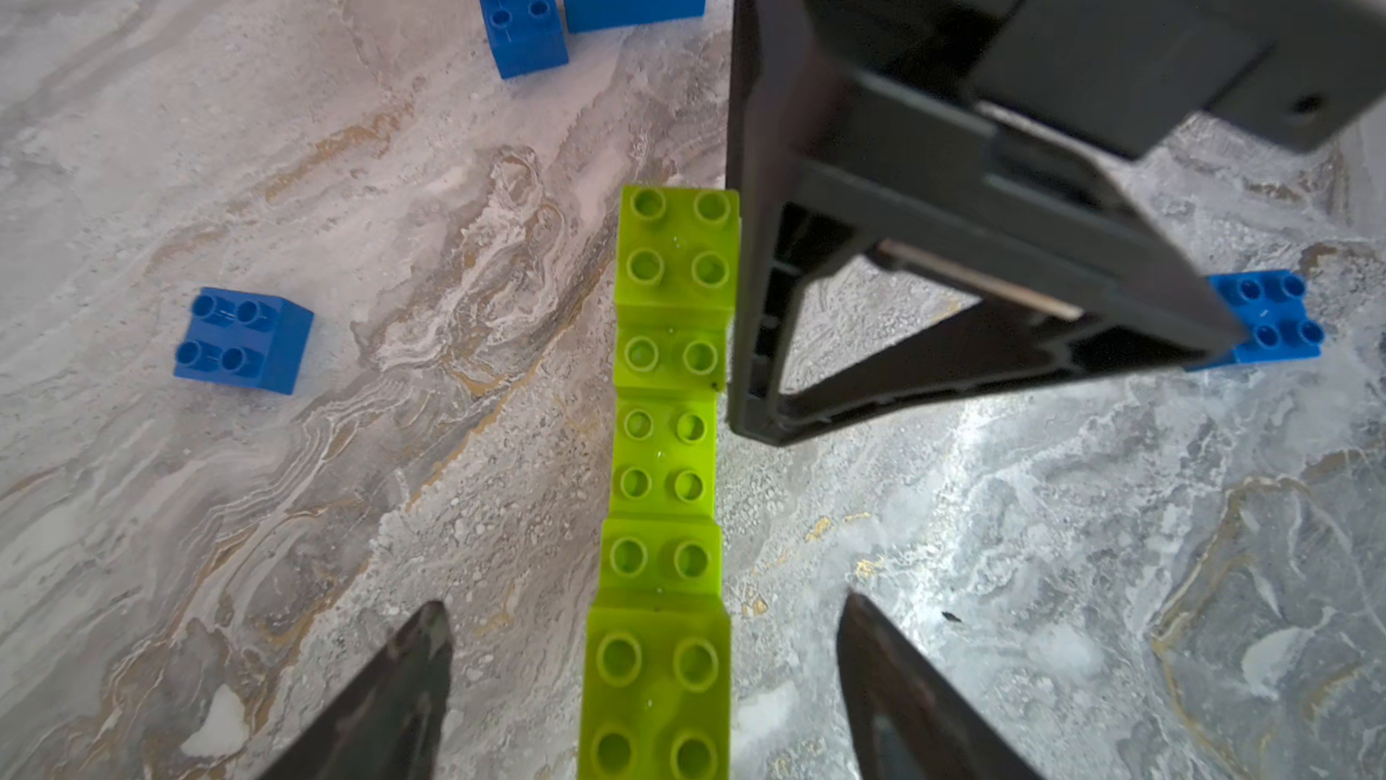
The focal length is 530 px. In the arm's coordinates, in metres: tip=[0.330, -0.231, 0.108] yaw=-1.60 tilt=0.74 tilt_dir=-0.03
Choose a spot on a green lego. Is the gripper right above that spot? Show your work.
Green lego: pixel (669, 472)
Spot straight below the gripper: (648, 593)
Error right in the picture ≈ 0.006 m
Error up in the picture ≈ 0.025 m
Picture right, in the arm's axes = (cos(yaw), sin(yaw)) = (cos(-1.60), sin(-1.60)) = (-0.029, -1.000)
Picture up, in the arm's axes = (-sin(yaw), cos(yaw)) = (1.000, -0.029)
Move = error right × picture right + error up × picture up = 0.006 × (-0.029, -1.000) + 0.025 × (1.000, -0.029) = (0.025, -0.007) m
New position = tip + move = (0.330, -0.231) + (0.025, -0.007) = (0.355, -0.238) m
Length of the move = √(0.025² + (-0.007)²) = 0.026 m
Lined up (within 0.02 m)? 0.026 ≥ 0.02, so no
